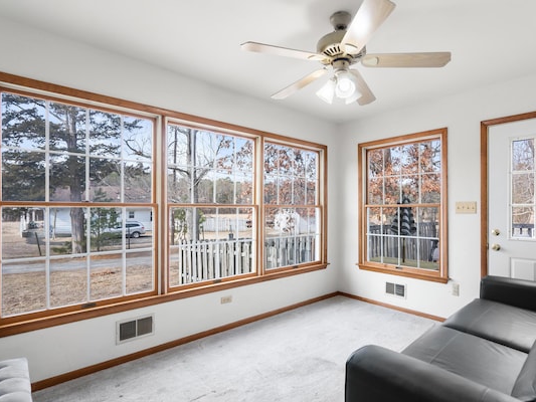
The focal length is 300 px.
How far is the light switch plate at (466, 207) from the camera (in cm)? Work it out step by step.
Endpoints: (455, 207), (477, 207)
Physical span ≈ 24.4 cm
Span in the image = 477 - 455 = 22 px
Depth = focal length × physical span / span in the image = 300 × 24.4 / 22 = 332.7 cm
